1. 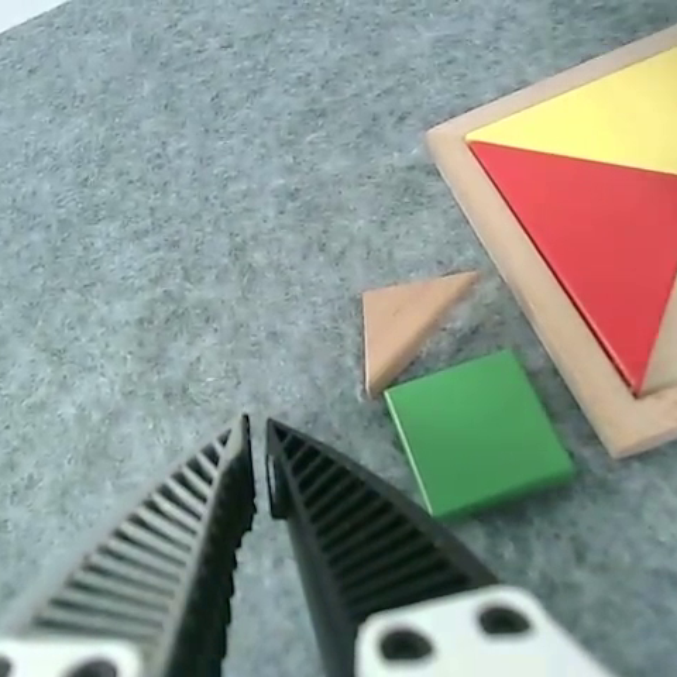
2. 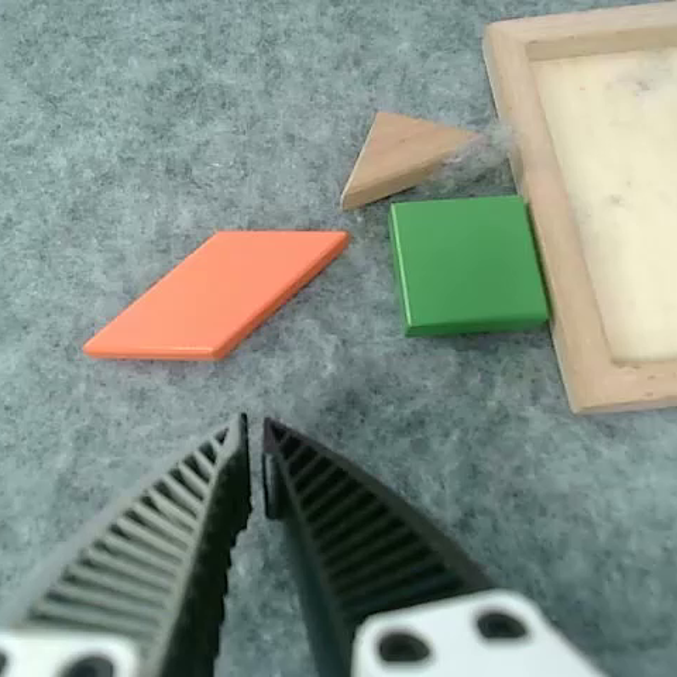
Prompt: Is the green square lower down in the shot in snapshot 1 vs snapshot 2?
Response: Yes

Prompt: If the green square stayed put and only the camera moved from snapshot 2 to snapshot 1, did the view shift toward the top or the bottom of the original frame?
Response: The top

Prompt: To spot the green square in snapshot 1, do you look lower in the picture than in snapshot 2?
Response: Yes

